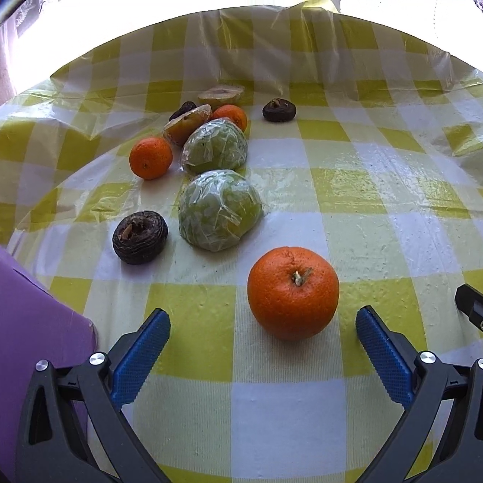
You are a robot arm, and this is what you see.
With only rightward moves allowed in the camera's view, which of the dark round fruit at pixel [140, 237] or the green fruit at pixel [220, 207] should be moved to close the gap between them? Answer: the dark round fruit
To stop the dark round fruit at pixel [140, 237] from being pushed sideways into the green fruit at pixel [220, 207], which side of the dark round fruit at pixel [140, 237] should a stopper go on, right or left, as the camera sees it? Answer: right
